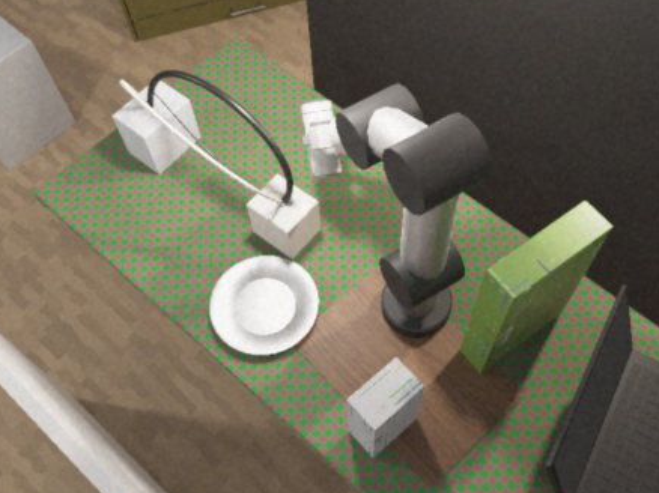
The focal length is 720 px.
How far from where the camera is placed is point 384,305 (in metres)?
1.243

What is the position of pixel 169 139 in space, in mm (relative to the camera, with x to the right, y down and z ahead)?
(-307, -206, 1402)

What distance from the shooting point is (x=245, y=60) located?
1.583 metres

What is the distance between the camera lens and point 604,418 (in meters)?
1.151

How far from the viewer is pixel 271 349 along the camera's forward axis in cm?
123.4

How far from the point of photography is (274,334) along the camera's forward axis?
1.256 metres

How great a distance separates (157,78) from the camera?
1.271 m

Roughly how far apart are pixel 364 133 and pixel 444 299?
1.184 ft

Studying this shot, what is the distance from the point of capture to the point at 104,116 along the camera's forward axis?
253.6 centimetres

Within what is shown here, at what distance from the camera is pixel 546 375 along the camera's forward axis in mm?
1208

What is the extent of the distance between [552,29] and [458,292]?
494mm

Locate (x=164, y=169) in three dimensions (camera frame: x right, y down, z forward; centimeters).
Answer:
(-32.6, -15.3, 144.5)

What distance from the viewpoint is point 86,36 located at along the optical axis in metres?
2.726

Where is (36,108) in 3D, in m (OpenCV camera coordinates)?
(-0.940, -0.442, 2.362)

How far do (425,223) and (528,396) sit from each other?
41.4 cm

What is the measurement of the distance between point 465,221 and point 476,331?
30.0 cm
